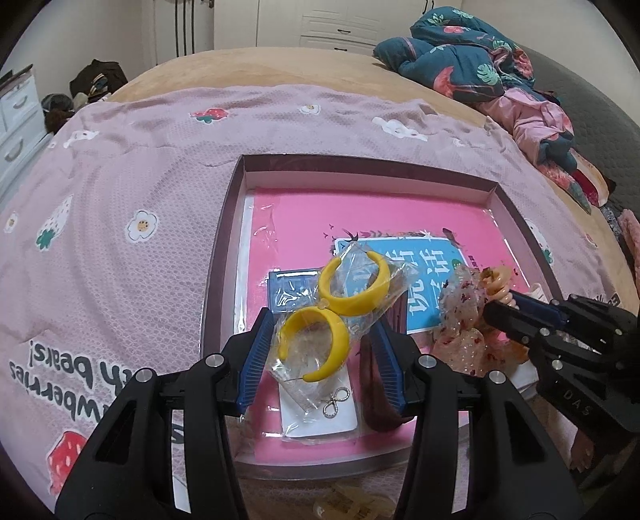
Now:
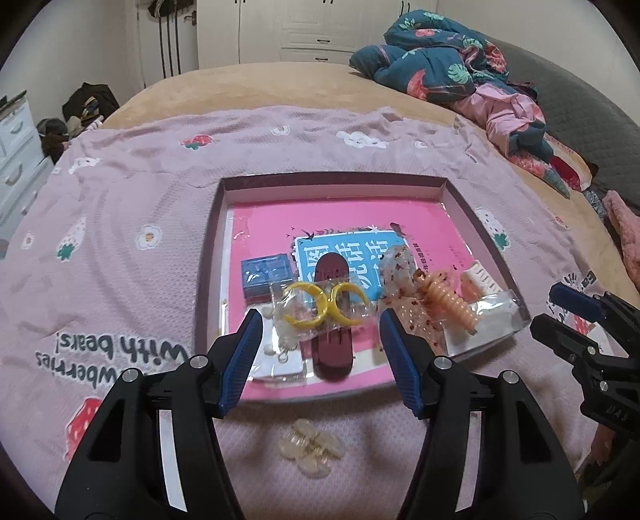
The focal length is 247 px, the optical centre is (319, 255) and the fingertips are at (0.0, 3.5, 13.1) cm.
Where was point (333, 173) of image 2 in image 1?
[382, 161]
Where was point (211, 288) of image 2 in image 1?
[224, 300]
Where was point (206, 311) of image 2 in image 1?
[217, 331]
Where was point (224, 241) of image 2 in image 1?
[240, 237]
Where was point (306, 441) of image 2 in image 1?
[354, 510]
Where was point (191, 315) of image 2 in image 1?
[195, 340]
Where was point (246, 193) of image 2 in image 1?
[271, 177]
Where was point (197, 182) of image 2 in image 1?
[209, 159]
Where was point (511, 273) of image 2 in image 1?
[562, 293]
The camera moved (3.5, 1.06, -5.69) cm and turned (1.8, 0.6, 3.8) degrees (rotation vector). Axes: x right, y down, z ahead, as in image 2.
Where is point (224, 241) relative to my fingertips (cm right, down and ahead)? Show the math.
In image 1: (240, 237)
Lens distortion: too large to triangulate
Depth by eye ≈ 24.6 cm
Right of the camera ≈ -10.0 cm
Down from the camera ≈ -1.4 cm
From the fingertips = (right, down, depth) - fingertips = (-10.0, -1.4, 24.6) - (0.0, 3.5, 13.1) = (-10.0, -4.9, 11.5) cm
Between the fingers? no
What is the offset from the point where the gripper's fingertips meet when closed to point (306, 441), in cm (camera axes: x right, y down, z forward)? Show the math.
In image 1: (354, 510)
Lens distortion: too large to triangulate
Depth by eye ≈ 12.7 cm
Right of the camera ≈ -0.8 cm
Down from the camera ≈ 12.1 cm
From the fingertips = (right, down, depth) - fingertips = (-0.8, 12.1, 12.7) - (0.0, 3.5, 13.1) = (-0.8, 8.6, -0.4) cm
Between the fingers? no
